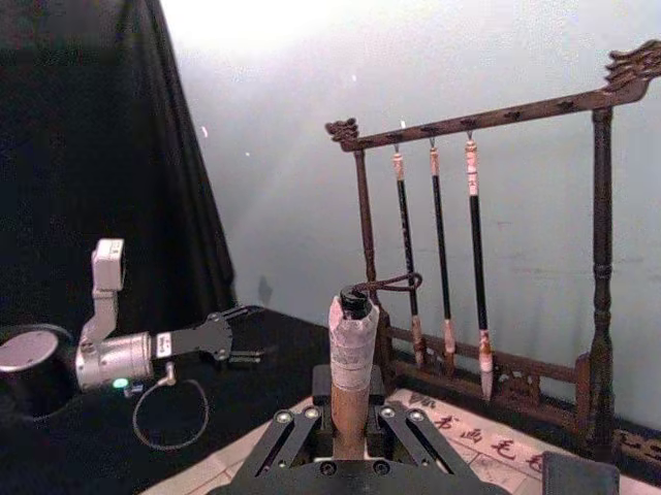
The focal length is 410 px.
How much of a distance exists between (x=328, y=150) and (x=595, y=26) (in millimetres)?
413

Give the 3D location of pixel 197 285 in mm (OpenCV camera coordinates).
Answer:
(-346, 99, 1078)

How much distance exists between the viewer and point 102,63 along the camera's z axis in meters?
0.955

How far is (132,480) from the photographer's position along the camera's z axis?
0.471 metres

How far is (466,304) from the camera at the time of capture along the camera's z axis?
574mm

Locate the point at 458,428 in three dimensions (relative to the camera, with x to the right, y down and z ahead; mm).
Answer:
(151, 210, 469)

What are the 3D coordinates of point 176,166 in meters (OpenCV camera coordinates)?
(-0.390, -0.209, 1.041)

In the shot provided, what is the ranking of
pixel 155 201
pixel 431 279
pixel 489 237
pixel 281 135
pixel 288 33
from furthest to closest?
pixel 155 201 > pixel 281 135 > pixel 288 33 > pixel 431 279 > pixel 489 237

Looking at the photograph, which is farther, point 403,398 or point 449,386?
point 403,398

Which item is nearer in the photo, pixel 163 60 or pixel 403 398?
pixel 403 398

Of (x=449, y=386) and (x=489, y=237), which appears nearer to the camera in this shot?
(x=449, y=386)

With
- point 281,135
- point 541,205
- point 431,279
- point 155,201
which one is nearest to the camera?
point 541,205

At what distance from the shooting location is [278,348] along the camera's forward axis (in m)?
0.781

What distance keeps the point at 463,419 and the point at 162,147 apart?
93.5 cm

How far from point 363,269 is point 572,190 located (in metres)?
0.362

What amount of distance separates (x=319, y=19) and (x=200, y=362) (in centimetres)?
55.0

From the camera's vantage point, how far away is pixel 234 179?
979 mm

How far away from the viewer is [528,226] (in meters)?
0.481

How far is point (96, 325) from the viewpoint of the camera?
44.1 centimetres

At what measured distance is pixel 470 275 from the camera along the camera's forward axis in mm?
558

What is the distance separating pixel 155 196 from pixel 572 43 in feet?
3.075

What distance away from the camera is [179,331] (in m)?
0.516

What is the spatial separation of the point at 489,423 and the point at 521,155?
31.3cm
